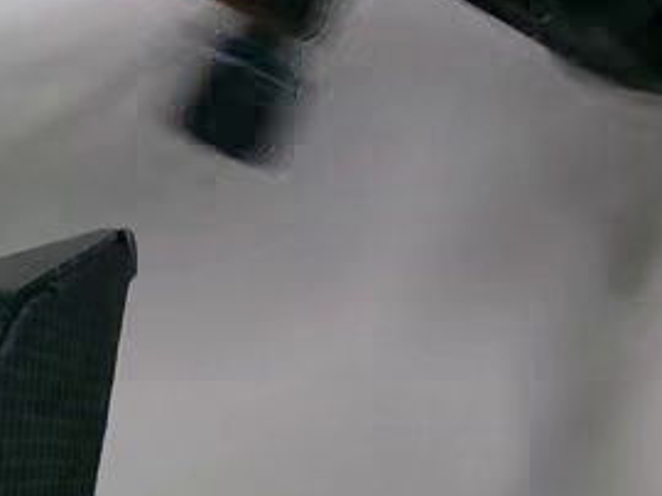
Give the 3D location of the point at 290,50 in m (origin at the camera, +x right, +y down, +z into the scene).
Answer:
(-0.006, -0.031, 0.148)

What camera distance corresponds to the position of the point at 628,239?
6.95 inches

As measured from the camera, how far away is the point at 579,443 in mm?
162

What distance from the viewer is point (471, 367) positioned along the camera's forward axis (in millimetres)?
171

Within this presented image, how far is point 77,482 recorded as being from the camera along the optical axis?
8.7 centimetres

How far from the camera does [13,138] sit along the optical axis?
0.692 feet

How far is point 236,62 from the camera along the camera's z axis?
14.9 centimetres

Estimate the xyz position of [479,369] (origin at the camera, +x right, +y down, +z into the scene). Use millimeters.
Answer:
(26, 21, 171)

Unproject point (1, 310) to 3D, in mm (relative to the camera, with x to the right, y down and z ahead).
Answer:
(-25, 5, 74)

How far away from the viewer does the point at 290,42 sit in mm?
147

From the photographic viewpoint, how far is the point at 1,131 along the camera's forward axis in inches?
8.40

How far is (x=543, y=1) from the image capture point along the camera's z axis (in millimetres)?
151
